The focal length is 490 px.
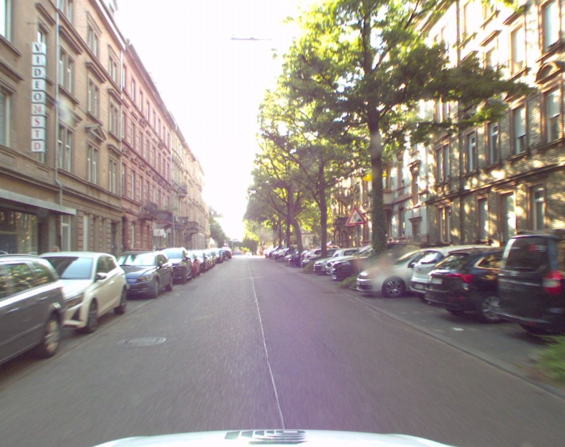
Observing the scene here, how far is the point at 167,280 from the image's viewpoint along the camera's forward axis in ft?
55.3

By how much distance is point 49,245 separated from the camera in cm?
1994

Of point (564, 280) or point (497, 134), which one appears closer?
point (564, 280)

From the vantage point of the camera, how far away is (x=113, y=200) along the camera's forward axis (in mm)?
29917

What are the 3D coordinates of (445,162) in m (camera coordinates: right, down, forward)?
(9.35, -3.44, 29.12)

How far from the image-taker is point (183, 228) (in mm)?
58519

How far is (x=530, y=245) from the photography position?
7.66 m

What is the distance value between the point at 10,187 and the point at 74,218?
6571 millimetres

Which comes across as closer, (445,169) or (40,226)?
(40,226)

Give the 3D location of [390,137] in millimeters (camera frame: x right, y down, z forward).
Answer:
(3905, -3050, 18354)

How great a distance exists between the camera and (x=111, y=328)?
938 centimetres

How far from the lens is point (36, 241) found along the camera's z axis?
18610 millimetres

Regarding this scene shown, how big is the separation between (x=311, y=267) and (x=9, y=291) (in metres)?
24.6

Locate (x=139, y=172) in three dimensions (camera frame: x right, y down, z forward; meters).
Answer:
(-11.18, -3.84, 37.93)

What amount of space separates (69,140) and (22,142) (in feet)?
18.0

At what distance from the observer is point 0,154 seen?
16193 millimetres

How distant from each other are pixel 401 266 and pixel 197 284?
378 inches

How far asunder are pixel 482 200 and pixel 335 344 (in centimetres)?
2034

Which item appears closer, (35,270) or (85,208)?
(35,270)

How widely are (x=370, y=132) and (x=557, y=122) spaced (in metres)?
7.68

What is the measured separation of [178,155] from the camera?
194 ft

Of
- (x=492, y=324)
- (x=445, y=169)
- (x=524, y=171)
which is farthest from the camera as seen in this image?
(x=445, y=169)

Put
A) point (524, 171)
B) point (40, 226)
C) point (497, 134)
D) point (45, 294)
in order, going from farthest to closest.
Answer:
1. point (497, 134)
2. point (524, 171)
3. point (40, 226)
4. point (45, 294)
